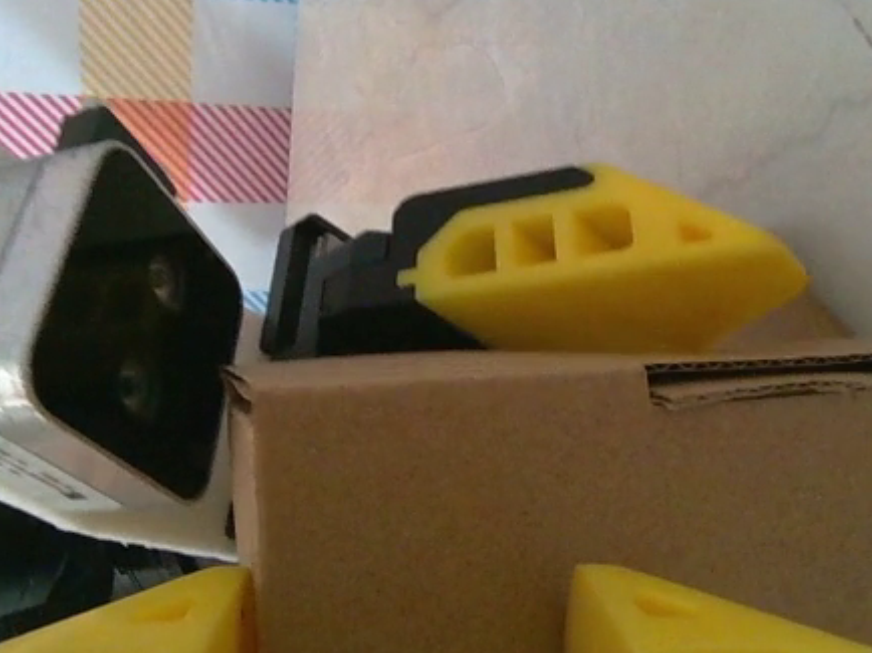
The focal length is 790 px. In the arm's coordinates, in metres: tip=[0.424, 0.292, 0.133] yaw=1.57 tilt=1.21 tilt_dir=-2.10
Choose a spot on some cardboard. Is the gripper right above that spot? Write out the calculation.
Cardboard: at (842, 487)
Where the gripper would land: (415, 607)
Offset right in the image ≈ 0.012 m
Offset up in the image ≈ 0.011 m
Image right, in the arm's axes = (cos(yaw), sin(yaw)) = (cos(1.57), sin(1.57)) = (0.001, 1.000)
Image up, in the arm's axes = (-sin(yaw), cos(yaw)) = (-1.000, 0.001)
Move = offset right × image right + offset up × image up = 0.012 × (0.001, 1.000) + 0.011 × (-1.000, 0.001) = (-0.011, 0.012) m
Target = tip + move = (0.424, 0.292) + (-0.011, 0.012) = (0.413, 0.304) m
Distance to move = √((-0.011)² + 0.012²) = 0.016 m
Lined up (within 0.02 m)? 0.016 < 0.02, so yes
